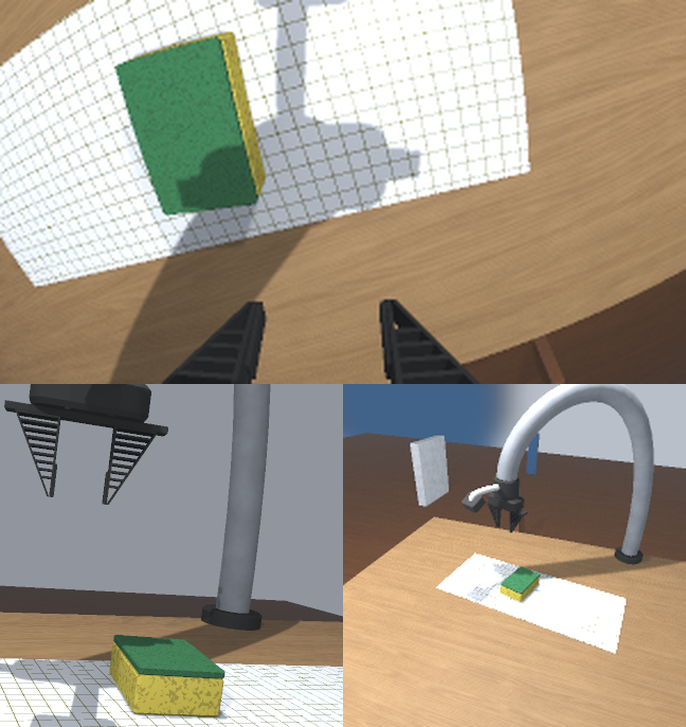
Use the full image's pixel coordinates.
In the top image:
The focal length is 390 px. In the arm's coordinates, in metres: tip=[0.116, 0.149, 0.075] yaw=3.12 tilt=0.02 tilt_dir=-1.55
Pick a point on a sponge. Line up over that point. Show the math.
Sponge: at (195, 124)
Spot straight below the gripper: (331, 145)
Offset right in the picture ≈ -0.077 m
Offset up in the picture ≈ 0.031 m
Picture right, in the arm's axes = (cos(yaw), sin(yaw)) = (cos(3.12), sin(3.12)) = (-1.000, 0.022)
Picture up, in the arm's axes = (-sin(yaw), cos(yaw)) = (-0.022, -1.000)
Move = offset right × picture right + offset up × picture up = -0.077 × (-1.000, 0.022) + 0.031 × (-0.022, -1.000) = (0.076, -0.033) m
Target = tip + move = (0.116, 0.149) + (0.076, -0.033) = (0.192, 0.116) m
Distance to move = √(0.076² + (-0.033)²) = 0.083 m
Lined up before moving (within 0.02 m)? 0.083 ≥ 0.02, so no
